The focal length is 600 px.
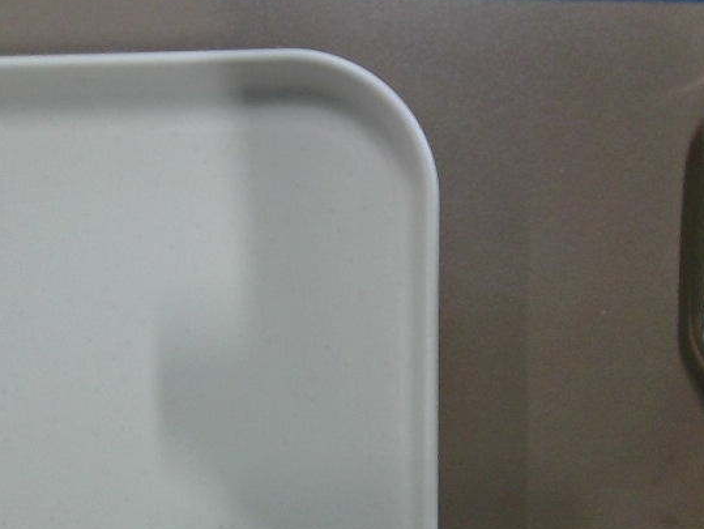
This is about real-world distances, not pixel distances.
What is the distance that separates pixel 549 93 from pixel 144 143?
105mm

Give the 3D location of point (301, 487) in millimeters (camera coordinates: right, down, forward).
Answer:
(-14, 60, 163)

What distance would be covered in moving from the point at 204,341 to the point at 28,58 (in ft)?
0.28

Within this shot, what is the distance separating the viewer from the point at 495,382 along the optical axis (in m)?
0.15

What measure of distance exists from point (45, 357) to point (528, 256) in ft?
0.43

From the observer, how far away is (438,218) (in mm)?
154

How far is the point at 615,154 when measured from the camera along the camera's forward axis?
0.493 feet

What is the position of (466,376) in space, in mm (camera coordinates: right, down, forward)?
(30, 29, 156)

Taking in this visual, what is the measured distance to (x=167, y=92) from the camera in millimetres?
157

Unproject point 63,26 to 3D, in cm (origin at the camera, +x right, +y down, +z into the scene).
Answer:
(-7.4, -6.1, 15.8)

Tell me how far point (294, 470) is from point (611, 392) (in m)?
0.09

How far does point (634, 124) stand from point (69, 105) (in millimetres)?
144

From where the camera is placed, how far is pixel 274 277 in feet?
0.53

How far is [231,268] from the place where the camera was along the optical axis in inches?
6.32

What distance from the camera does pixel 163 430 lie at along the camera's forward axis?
163 millimetres

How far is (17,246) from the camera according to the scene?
0.16m

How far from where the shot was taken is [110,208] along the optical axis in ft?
0.53

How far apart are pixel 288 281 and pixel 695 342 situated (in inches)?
4.18
